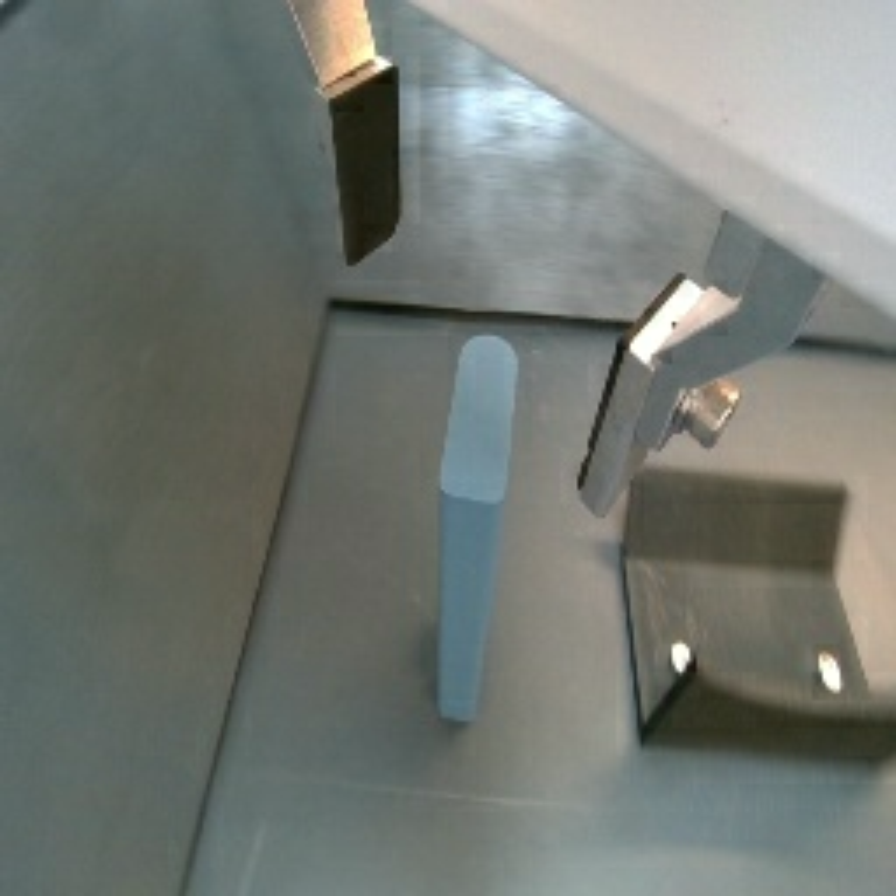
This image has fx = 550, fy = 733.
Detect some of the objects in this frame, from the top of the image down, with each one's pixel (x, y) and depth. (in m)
- light blue block: [477, 442], 0.169 m
- metal bracket: [740, 635], 0.291 m

